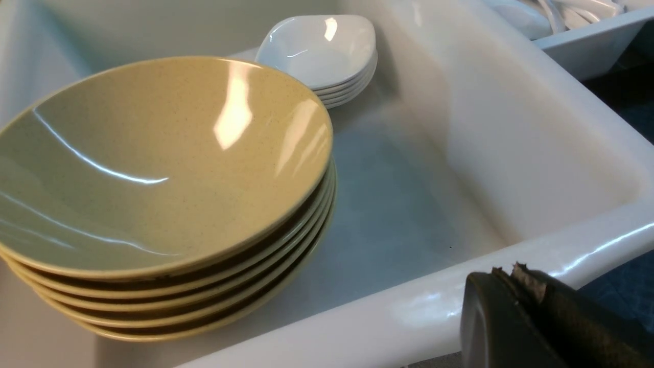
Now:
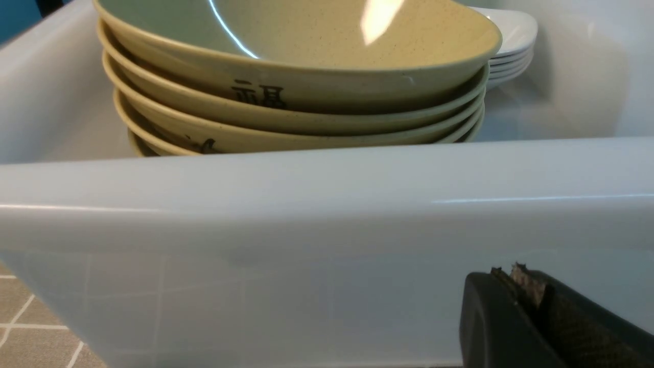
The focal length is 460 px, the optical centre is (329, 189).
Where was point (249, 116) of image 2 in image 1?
[151, 296]
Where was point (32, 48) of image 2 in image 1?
out of view
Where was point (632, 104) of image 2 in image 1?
[455, 112]
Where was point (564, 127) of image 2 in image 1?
[414, 120]
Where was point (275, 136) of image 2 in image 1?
[176, 302]
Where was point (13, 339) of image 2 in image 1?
out of view
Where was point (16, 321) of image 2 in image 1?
out of view
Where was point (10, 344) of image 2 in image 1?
out of view
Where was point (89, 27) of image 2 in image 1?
out of view
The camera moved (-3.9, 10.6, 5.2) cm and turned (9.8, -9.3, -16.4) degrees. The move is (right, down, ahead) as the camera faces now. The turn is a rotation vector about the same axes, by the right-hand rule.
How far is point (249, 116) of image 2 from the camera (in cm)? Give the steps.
In image 1: (151, 296)
Lens distortion: small
Without the rotation = (151, 296) rotated by (-9.8, 9.3, 16.4) degrees = (192, 329)
Disparity in y = 329 − 116 = 213 px
Pixels from centre = 329 − 189 = 140 px
Depth = (focal length × move down − pixels from centre × move ahead) / disparity = (460 × 10.6 − 140 × 5.2) / 213 = (4876 − 728) / 213 = 4148 / 213 = 19.5 cm
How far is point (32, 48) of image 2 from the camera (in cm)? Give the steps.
In image 1: out of view, so can't triangulate
Estimated depth ≈ 23.1 cm
